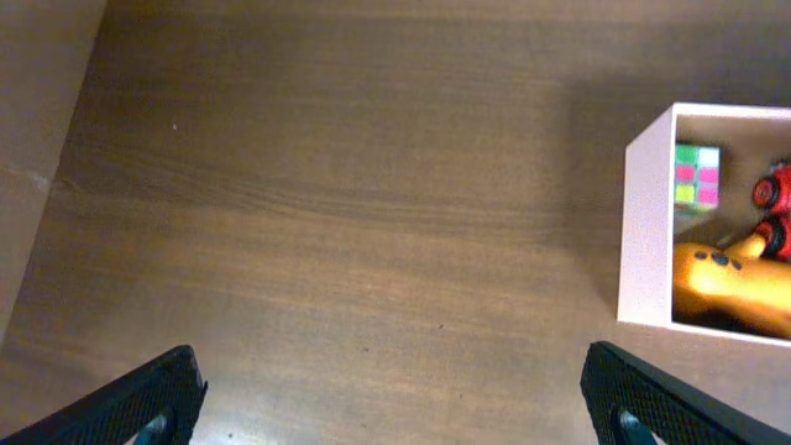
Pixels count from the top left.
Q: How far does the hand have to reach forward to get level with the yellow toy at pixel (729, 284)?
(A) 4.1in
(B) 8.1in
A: (B)
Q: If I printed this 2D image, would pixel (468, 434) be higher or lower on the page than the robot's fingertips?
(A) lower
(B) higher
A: (A)
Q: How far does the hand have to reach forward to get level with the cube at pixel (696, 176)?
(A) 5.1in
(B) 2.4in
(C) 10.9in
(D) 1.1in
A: (C)
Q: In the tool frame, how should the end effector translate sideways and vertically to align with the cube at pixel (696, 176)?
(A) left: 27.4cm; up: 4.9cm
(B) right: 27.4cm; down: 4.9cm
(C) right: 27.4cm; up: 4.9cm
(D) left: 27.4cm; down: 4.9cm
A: (B)
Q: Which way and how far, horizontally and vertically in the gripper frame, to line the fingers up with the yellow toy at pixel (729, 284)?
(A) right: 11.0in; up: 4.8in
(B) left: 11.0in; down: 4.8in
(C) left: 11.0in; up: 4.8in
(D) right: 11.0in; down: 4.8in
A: (D)
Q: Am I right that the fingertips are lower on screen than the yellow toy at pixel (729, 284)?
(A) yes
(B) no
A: (A)
